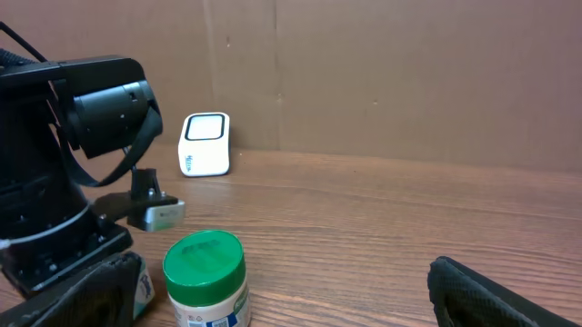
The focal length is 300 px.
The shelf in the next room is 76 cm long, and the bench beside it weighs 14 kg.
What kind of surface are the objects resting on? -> They are on a brown surface with a wood-grain look.
How far away does the point near (382, 73) sit from the point where this was shot, in inches? Tell me briefly. -> Roughly 21.5 inches from the viewpoint.
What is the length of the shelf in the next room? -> The shelf in the next room is 76 cm long.
What distance separates the point near (206, 143) from the point near (382, 73), in inches? Tell me briefly. -> Just about 13.7 inches.
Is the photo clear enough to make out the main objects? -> Yes, the main objects are clear enough to make out.
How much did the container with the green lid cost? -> Can't tell from the photo.
